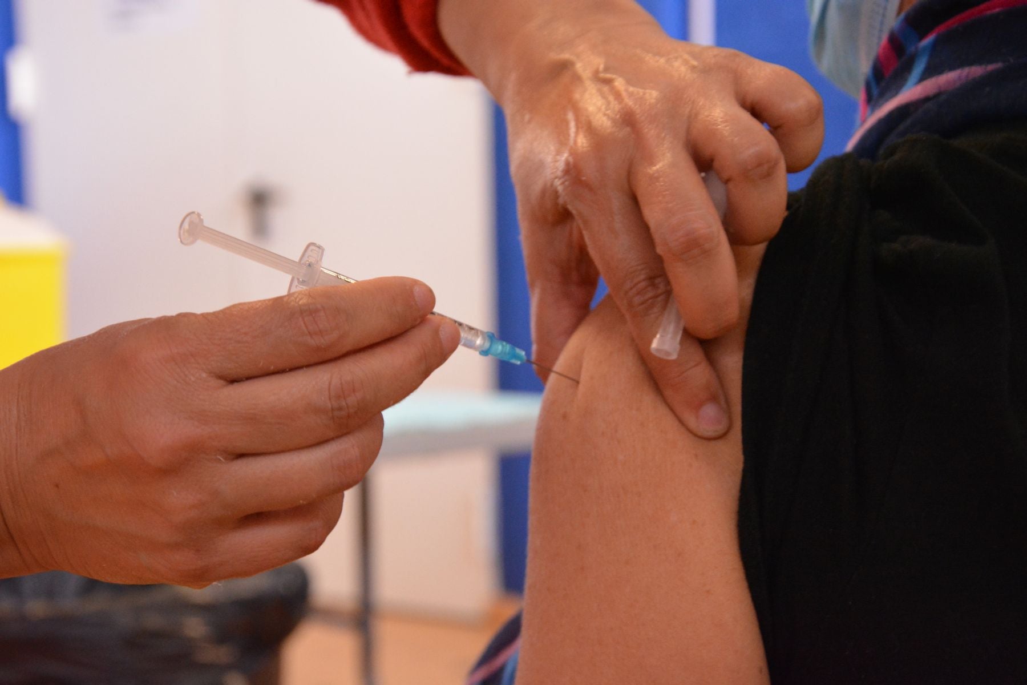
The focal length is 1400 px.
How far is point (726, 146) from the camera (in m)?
0.411
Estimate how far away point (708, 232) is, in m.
0.407
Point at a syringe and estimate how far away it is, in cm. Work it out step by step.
Location: (327, 276)
Edges: (179, 224), (576, 381)
Apparent size = √((576 − 179)² + (381 − 224)²) = 427 px
Physical size ≈ 13.5 cm
Distance = focal length × physical size ÷ apparent size = 1400 × 13.5 ÷ 427 = 44.3 cm
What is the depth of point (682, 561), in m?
0.408
